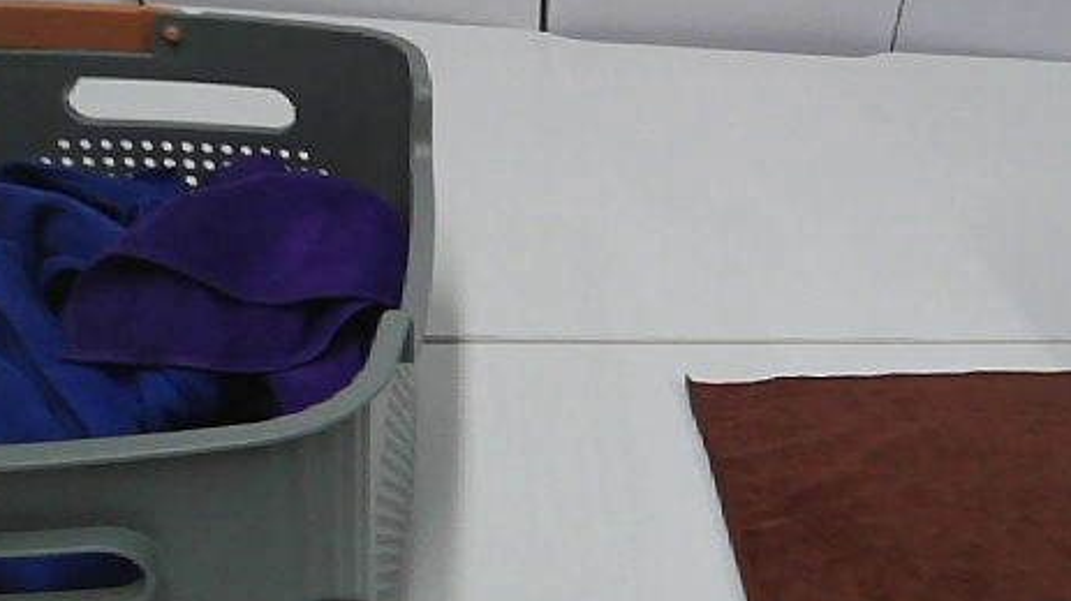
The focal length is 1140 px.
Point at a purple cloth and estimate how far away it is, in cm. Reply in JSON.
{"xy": [271, 269], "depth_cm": 54.3}
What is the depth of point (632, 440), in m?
0.658
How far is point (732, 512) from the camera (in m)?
0.619
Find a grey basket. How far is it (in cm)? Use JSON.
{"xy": [260, 518], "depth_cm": 35.6}
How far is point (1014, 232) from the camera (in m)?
0.936
